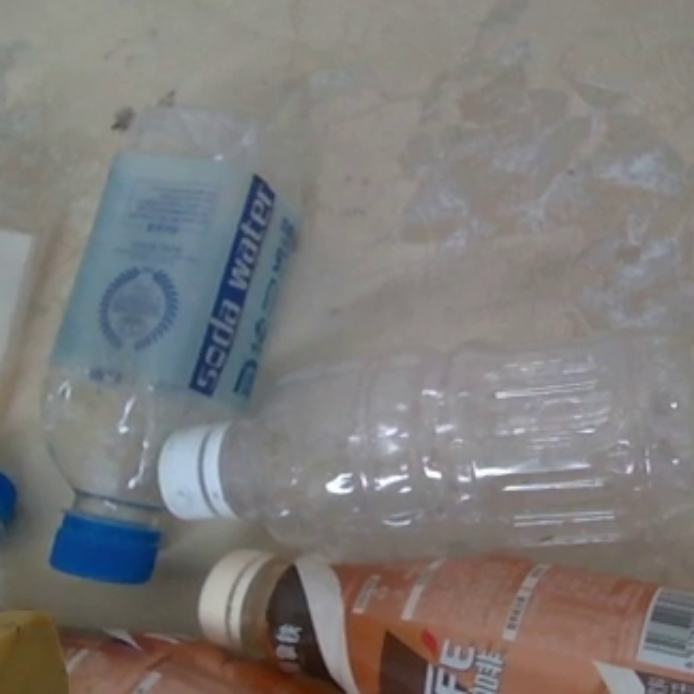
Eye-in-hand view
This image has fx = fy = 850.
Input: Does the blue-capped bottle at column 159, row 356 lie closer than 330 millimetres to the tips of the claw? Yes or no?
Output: Yes.
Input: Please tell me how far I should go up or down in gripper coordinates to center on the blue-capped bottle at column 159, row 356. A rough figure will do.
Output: Down: 49 millimetres.
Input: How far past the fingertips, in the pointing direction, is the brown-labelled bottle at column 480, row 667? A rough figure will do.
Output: 85 millimetres.
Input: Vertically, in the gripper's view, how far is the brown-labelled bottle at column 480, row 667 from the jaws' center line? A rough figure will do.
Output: Down: 95 millimetres.
